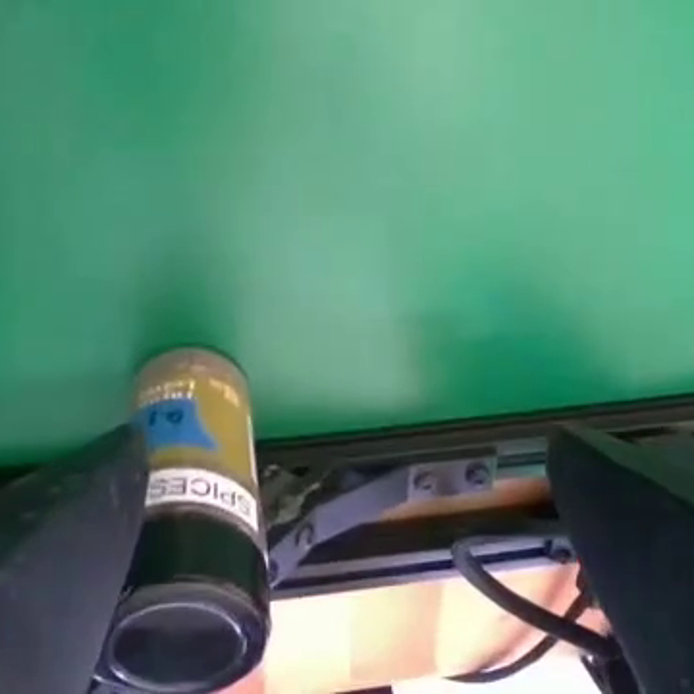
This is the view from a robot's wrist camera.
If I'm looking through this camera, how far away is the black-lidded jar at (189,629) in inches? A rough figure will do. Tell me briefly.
Looks like 5 in.
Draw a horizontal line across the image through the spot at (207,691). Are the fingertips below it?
No.
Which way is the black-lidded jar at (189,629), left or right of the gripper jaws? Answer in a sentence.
For the black-lidded jar at (189,629), it's left.
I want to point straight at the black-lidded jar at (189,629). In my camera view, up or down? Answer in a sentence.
Move the hand down.
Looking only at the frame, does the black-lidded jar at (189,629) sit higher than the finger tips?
No.
